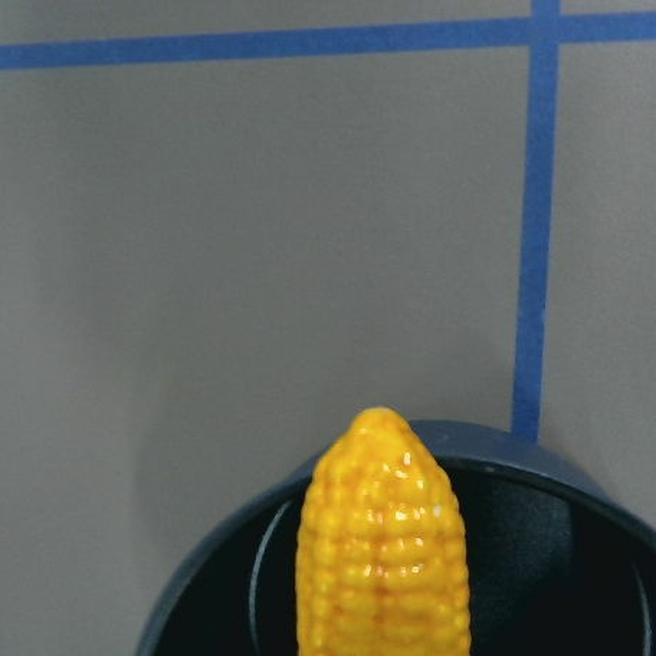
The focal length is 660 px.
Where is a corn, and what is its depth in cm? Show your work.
Location: (381, 545)
Opposite edges: (298, 549), (465, 549)
Size in the image = 465 - 298 = 167 px
Actual size ≈ 3.3 cm
Distance = focal length · actual size / size in the image = 660 · 3.3 / 167 = 13.0 cm
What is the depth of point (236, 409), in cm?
26.6
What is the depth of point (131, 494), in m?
0.276
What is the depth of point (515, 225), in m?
0.243
